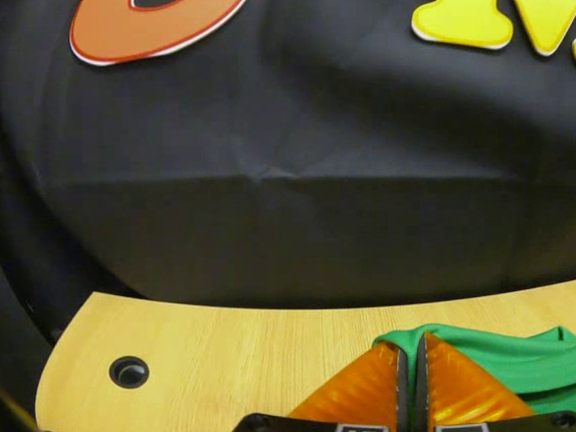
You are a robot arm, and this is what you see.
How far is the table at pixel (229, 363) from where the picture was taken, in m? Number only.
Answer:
0.304
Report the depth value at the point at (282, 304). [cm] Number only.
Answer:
38.7
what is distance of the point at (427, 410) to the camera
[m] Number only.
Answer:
0.075
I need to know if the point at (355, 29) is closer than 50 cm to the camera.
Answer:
Yes
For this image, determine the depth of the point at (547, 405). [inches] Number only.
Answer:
6.3
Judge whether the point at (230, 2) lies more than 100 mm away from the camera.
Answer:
Yes
